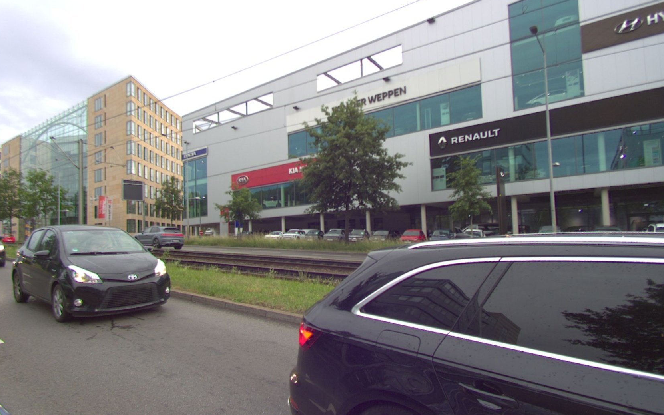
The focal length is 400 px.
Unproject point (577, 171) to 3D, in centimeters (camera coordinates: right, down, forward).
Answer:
(1805, -256, 3027)

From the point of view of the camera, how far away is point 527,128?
106 ft

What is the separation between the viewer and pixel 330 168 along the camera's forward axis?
2820 cm

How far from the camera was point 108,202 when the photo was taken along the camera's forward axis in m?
67.3

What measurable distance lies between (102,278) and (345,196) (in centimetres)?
2321

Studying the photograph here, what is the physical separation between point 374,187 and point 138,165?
5823 cm

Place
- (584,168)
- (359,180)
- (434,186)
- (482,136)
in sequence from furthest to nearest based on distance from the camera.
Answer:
(434,186) → (482,136) → (584,168) → (359,180)

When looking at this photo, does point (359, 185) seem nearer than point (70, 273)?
No

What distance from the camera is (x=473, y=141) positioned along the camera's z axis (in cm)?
3463

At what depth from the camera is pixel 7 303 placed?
24.9 feet

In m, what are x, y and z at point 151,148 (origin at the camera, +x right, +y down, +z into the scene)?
(-35.93, -11.29, 78.23)

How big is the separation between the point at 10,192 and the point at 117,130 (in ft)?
81.5

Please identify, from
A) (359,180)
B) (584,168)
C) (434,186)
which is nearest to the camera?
(359,180)

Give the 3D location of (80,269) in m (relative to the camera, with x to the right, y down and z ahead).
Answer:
(-3.93, 0.93, 6.04)

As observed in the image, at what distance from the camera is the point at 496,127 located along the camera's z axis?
33532 mm

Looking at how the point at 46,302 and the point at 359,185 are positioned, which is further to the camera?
the point at 359,185

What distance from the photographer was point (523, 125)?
3243 centimetres

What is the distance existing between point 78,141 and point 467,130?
29.9 metres

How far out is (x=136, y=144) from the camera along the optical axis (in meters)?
71.2

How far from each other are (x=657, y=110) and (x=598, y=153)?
4.06 metres

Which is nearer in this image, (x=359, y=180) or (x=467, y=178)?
(x=467, y=178)

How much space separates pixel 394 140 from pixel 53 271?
117ft

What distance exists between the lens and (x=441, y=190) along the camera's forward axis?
36.2m
